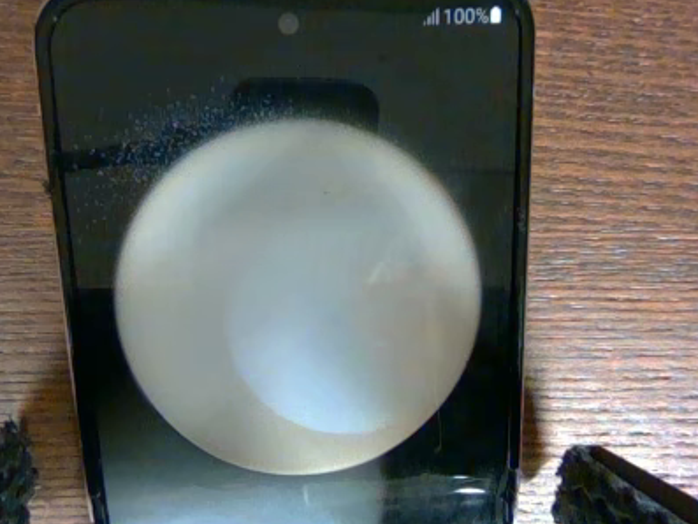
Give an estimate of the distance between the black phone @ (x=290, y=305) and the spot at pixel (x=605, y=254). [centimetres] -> About 5.6 cm
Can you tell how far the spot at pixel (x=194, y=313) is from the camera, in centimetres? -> About 8.7 cm
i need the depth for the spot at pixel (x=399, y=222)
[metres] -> About 0.088 m
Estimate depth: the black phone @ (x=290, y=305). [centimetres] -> About 8.8 cm
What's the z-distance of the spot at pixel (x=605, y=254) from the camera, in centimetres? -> About 10.2 cm
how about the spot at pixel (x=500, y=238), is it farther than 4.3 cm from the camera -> Yes
